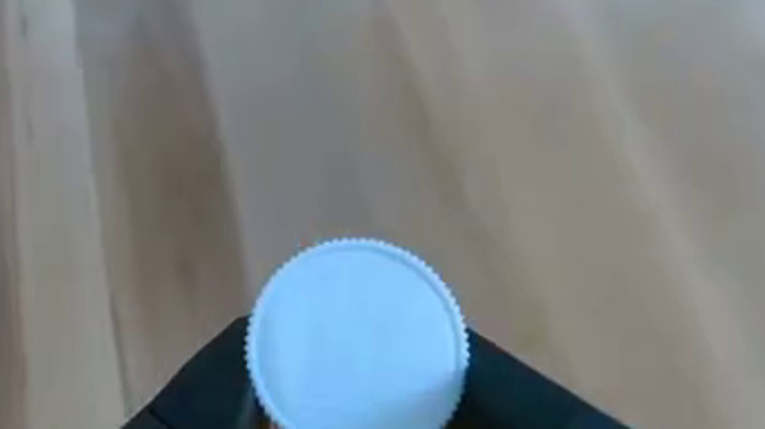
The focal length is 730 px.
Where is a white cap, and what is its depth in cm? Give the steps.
Position in the image: (356, 341)
Edge pixels: (247, 355), (468, 355)
Size in pixels = 468 − 247 = 221 px
Physical size ≈ 2.5 cm
Distance from the camera = focal length × physical size ÷ size in pixels = 730 × 2.5 ÷ 221 = 8.3 cm
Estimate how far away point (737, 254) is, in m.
0.23
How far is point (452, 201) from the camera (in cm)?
23.3
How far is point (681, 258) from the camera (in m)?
0.23
